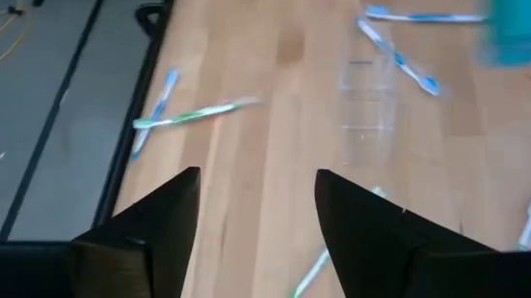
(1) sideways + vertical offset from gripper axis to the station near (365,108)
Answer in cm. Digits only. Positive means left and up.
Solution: [-19.2, -7.7]
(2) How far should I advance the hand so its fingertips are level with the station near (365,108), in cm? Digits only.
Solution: 34.7
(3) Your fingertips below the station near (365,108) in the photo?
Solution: yes
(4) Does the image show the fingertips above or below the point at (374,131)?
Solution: below
